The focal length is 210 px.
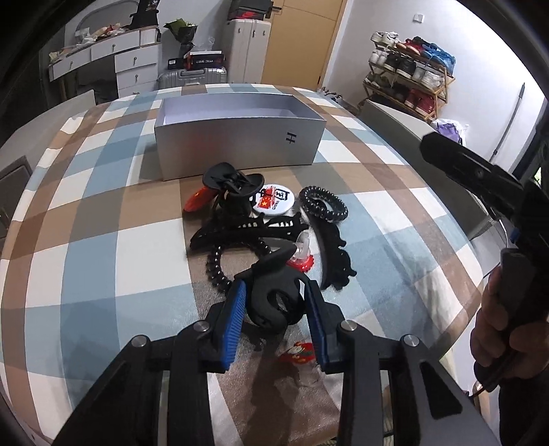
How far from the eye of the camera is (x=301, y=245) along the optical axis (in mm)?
161

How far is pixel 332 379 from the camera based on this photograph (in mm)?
114

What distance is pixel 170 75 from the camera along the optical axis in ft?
3.091

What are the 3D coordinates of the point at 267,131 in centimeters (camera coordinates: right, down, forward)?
(-0.8, -10.5, 19.8)

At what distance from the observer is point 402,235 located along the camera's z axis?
212 millimetres

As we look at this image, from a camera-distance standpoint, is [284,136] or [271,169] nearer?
[284,136]

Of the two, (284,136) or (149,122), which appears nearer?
(284,136)

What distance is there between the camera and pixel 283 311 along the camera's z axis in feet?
0.379

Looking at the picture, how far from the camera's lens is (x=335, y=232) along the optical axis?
181 millimetres

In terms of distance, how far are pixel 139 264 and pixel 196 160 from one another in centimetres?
11.5

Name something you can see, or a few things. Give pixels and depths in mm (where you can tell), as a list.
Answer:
- small red ornament [299,353]: 113 mm
- round badge [276,200]: 195 mm
- open silver box [240,150]: 205 mm
- checked tablecloth [103,205]: 163 mm
- black spiral hair tie [323,202]
- long flat black clip [335,254]: 169 mm

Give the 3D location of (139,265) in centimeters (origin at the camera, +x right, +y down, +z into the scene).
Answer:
(-10.5, 2.4, 13.9)

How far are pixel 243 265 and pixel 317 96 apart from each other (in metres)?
0.568

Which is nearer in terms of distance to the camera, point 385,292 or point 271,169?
point 385,292

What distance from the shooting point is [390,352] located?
63 mm

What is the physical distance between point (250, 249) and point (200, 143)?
0.370ft

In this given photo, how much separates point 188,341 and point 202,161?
179mm

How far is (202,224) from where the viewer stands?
0.174 meters
